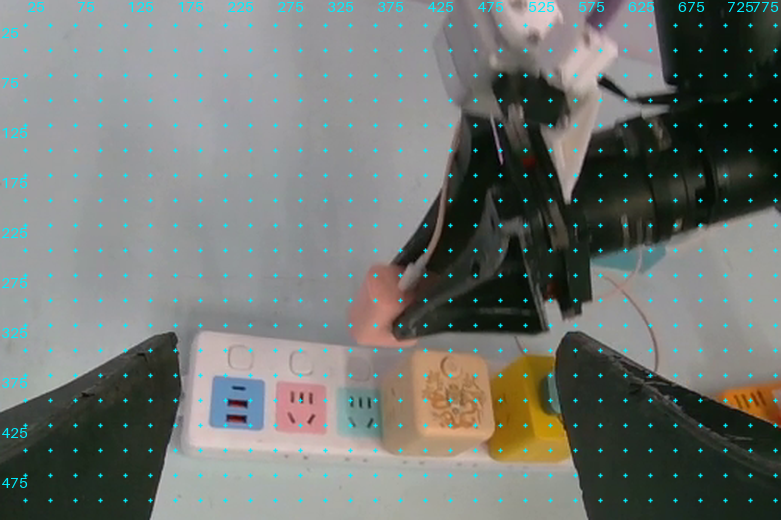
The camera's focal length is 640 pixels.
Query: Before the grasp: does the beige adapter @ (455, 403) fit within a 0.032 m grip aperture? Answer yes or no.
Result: no
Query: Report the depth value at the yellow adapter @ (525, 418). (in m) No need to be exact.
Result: 0.42 m
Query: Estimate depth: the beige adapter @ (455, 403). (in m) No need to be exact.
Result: 0.40 m
